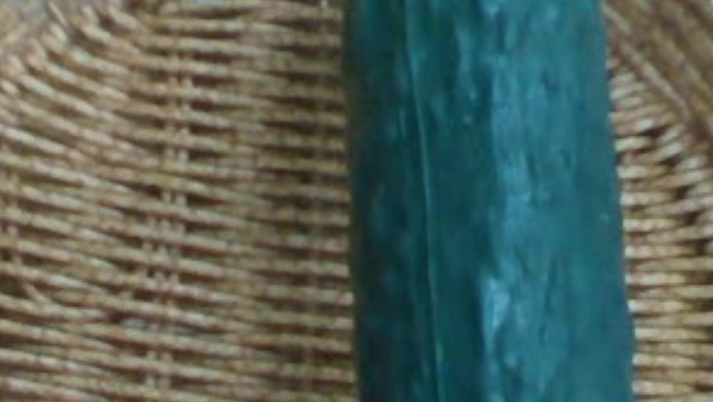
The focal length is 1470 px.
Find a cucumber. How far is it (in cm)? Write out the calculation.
Location: (490, 222)
Endpoints: (353, 221), (618, 204)
Size in the image = √((618 − 353)² + (221 − 204)²) = 266 px
True size ≈ 3.0 cm
Depth = focal length × true size ÷ size in the image = 1470 × 3.0 ÷ 266 = 16.6 cm
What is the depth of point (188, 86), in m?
0.296
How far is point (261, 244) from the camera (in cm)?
29.0
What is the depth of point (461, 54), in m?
0.163
